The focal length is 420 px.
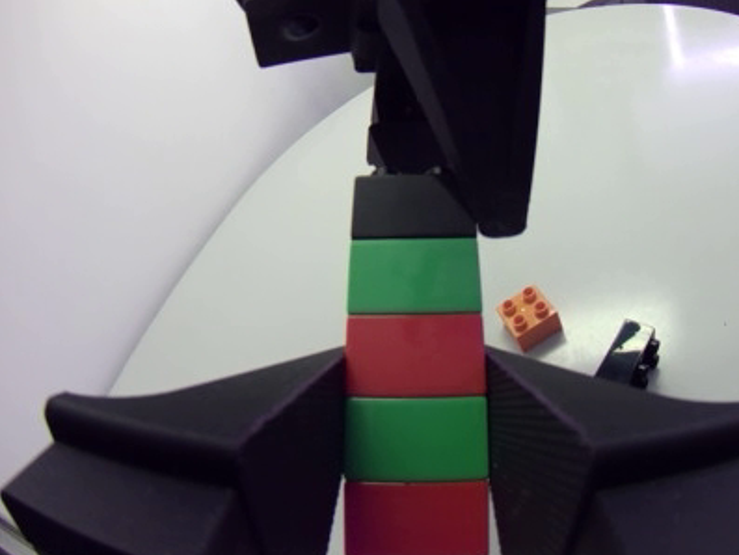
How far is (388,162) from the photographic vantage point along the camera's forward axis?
0.593 feet

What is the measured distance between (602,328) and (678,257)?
0.254 feet

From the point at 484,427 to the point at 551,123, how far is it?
1.385ft

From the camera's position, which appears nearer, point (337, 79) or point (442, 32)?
point (442, 32)

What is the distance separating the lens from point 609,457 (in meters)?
0.037

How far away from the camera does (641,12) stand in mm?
506

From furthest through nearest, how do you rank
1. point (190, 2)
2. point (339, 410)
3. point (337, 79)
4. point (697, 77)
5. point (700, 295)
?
point (337, 79) → point (190, 2) → point (697, 77) → point (700, 295) → point (339, 410)

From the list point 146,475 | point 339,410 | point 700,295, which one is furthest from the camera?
point 700,295

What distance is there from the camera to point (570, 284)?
27.5 centimetres

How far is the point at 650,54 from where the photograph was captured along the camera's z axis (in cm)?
40.8

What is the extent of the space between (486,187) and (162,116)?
73.2 centimetres

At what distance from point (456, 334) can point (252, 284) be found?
452 millimetres

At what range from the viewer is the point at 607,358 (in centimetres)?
19.3

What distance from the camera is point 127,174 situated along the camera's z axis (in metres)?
0.602

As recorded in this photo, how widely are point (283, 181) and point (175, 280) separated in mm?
255

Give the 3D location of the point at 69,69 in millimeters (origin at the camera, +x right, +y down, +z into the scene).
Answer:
(-496, -313, 493)

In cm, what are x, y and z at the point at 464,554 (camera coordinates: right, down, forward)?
(2.0, 6.6, 8.3)

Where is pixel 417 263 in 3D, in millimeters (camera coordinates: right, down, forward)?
(12, -3, 105)

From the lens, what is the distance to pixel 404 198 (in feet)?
0.360

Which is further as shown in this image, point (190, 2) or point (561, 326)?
point (190, 2)

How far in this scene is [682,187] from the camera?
0.265m

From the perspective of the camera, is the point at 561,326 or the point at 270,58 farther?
the point at 561,326

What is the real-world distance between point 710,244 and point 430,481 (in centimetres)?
26.5
